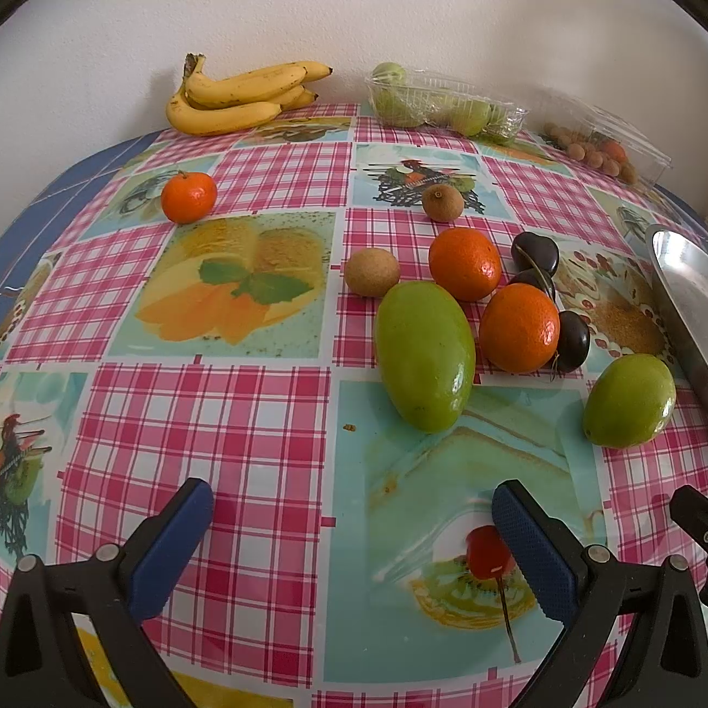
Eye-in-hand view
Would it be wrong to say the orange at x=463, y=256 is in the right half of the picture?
no
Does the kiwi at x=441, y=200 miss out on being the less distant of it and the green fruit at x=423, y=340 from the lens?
yes
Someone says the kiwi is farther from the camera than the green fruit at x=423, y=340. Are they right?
yes
